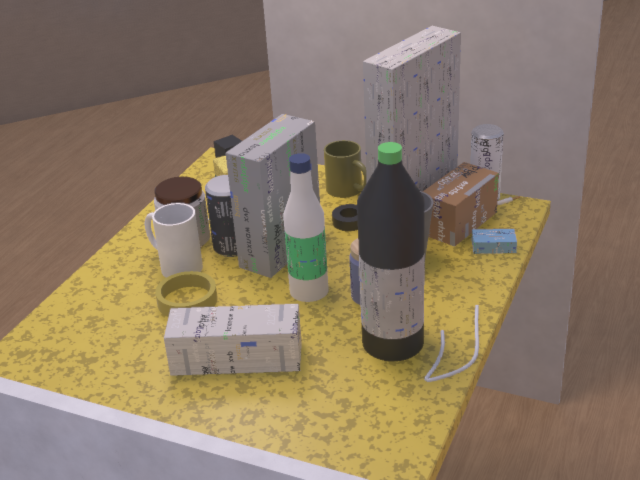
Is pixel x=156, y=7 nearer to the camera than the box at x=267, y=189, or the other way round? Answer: the box at x=267, y=189
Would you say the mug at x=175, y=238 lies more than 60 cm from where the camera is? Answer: yes
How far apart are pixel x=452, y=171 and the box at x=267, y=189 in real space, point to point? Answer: around 35 cm
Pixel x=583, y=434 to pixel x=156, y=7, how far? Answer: around 243 cm
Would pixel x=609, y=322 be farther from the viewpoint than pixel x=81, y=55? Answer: no
